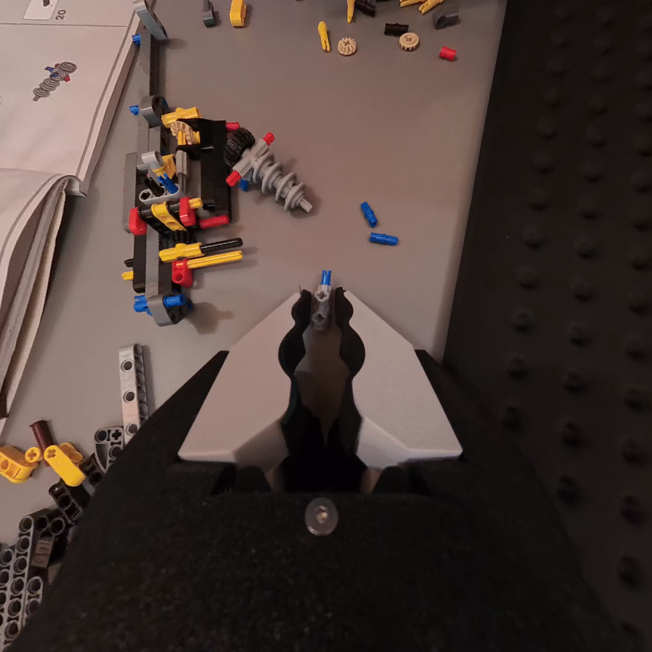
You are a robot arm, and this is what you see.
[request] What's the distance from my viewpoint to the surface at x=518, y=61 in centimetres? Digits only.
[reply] 16.3
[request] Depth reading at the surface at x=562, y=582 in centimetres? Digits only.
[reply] 4.5
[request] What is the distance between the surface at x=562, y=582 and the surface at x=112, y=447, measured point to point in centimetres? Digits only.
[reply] 17.0
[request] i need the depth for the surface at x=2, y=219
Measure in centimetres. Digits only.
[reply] 14.9
